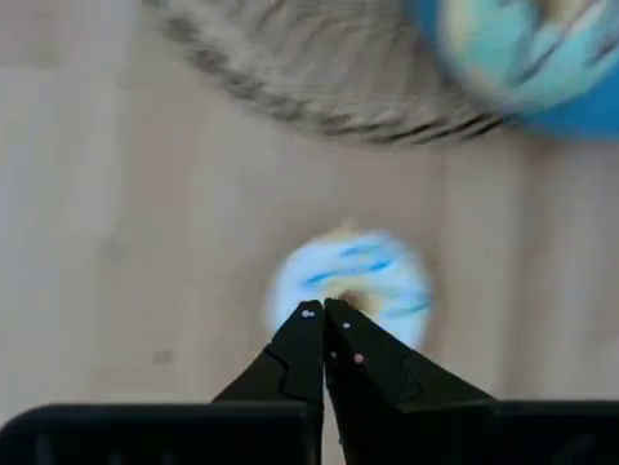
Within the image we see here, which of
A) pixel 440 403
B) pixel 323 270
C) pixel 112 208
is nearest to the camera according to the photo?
pixel 440 403

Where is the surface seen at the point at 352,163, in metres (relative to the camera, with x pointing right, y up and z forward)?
(0.024, 0.040, 0.245)

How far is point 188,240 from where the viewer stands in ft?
0.804

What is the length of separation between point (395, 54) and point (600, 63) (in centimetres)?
9.7

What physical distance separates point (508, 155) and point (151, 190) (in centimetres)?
20.9

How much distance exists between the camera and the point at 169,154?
0.803 feet

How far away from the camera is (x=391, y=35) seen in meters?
0.242

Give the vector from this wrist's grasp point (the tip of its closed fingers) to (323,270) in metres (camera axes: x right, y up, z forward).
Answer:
(0.005, 0.000, 0.115)

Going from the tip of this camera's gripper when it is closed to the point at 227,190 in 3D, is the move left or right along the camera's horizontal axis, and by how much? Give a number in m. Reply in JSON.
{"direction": "left", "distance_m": 0.051}

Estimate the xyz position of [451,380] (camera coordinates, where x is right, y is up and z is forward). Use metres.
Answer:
(0.022, -0.023, 0.065)

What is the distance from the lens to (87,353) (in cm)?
24.5

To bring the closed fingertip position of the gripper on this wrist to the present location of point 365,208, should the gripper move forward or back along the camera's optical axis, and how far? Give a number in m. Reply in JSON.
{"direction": "forward", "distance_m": 0.136}

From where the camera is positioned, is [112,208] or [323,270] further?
[112,208]

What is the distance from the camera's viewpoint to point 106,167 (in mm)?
244

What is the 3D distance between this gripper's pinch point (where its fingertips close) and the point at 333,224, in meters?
0.139

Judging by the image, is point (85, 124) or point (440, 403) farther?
point (85, 124)

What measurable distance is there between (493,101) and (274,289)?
5.98 inches

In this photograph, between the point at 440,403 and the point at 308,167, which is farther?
the point at 308,167

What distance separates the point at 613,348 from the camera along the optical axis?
24.8 cm

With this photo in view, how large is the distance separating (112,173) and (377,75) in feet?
0.546

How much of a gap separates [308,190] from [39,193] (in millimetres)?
166

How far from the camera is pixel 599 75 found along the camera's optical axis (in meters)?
0.200

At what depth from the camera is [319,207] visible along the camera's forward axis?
246 mm

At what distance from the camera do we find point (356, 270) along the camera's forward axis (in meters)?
0.224

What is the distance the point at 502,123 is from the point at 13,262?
11.96 inches

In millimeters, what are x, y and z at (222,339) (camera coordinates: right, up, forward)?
(-52, -64, 246)

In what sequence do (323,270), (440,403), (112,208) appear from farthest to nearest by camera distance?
(112,208), (323,270), (440,403)
